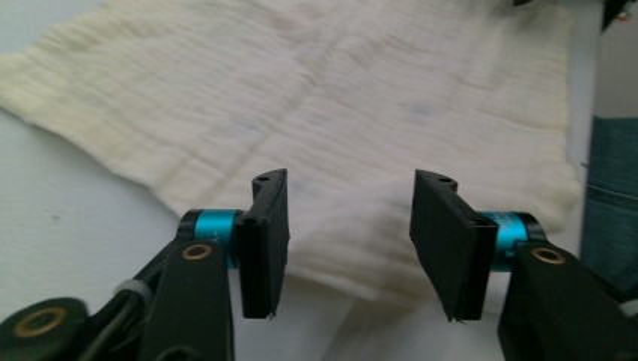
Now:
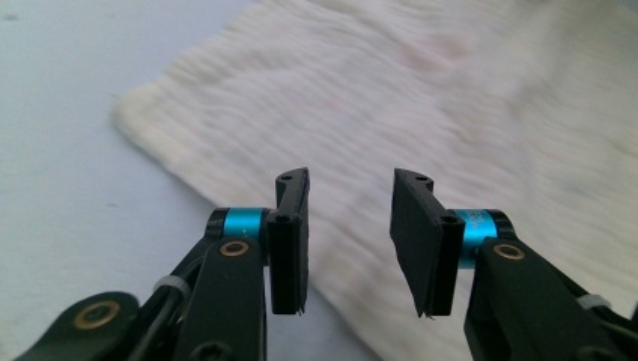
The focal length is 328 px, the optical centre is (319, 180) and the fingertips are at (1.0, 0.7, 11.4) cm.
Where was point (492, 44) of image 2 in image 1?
[347, 8]
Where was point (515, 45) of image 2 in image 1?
[367, 8]
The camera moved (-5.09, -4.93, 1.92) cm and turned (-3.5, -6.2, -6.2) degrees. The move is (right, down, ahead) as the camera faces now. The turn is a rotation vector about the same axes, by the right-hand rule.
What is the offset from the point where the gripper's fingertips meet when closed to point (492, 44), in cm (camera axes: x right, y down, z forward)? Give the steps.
Same point in image 1: (347, 8)
Lens distortion: small
Without the rotation = (347, 8) rotated by (3.5, 6.2, 6.2) degrees = (406, -16)
Shift in x = 406 - 492 = -86 px
Pixels from centre = 406 - 319 = 87 px
Depth = (focal length · move right - pixels from centre · move ahead) / shift = (328 · (-5.09) - 87 · 1.92) / (-86) = (-1669.52 - 167.04) / (-86) = -1836.56 / (-86) = 21.4 cm
Right of the camera ≈ 11.4 cm
Down from the camera ≈ -9.0 cm
Offset = (right, down, depth) - fingertips = (11.4, -9.0, 21.4) - (1.0, 0.7, 11.4) = (10.4, -9.7, 10.0) cm
Between the fingers? no
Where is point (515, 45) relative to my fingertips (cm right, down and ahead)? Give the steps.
Same point in image 1: (367, 8)
Lens distortion: small
Without the rotation = (367, 8) rotated by (3.5, 6.2, 6.2) degrees = (427, -15)
Shift in x = 427 - 515 = -88 px
Pixels from centre = 427 - 319 = 108 px
Depth = (focal length · move right - pixels from centre · move ahead) / shift = (328 · (-5.09) - 108 · 1.92) / (-88) = (-1669.52 - 207.36) / (-88) = -1876.88 / (-88) = 21.3 cm
Right of the camera = (x - centre x) · depth / focal length = (515 - 319) · 21.3 / 328 = 12.7 cm
Down from the camera = (y - centre y) · depth / focal length = (45 - 180) · 21.3 / 328 = -8.8 cm
Offset = (right, down, depth) - fingertips = (12.7, -8.8, 21.3) - (1.0, 0.7, 11.4) = (11.7, -9.5, 9.9) cm
Between the fingers? no
